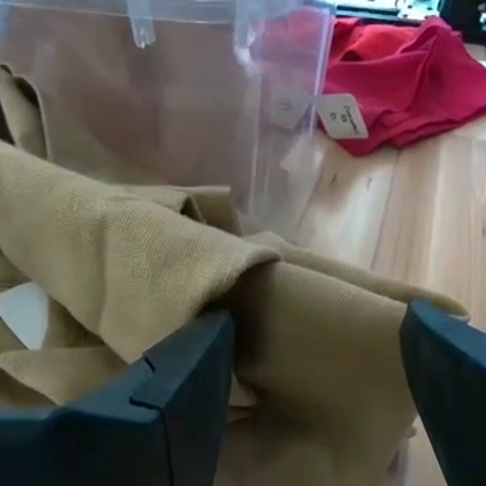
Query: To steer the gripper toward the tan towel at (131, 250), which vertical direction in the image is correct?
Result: up
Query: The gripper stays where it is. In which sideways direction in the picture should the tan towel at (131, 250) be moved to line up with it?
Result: right
